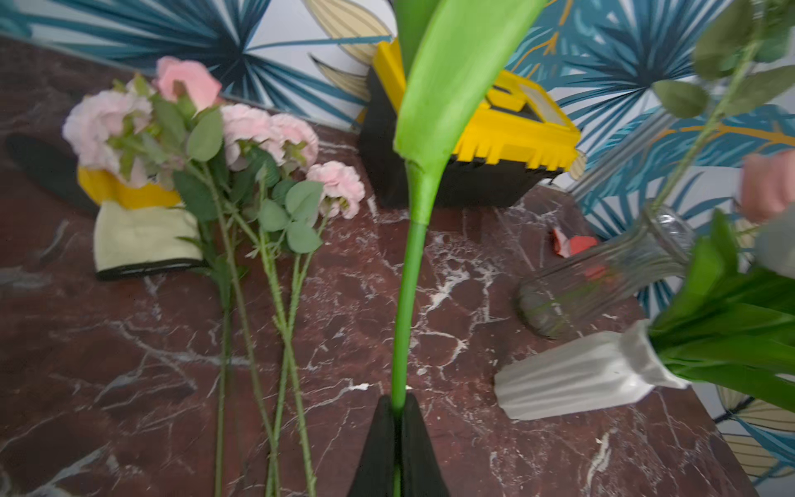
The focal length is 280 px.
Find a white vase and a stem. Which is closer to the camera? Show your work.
White vase: at (603, 370), depth ≈ 25.2 cm
Stem: at (415, 245), depth ≈ 7.6 cm
Compare the depths: 7.6 < 25.2
Closer to the camera: stem
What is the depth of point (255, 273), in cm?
30.6
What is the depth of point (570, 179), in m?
0.820
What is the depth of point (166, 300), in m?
0.258
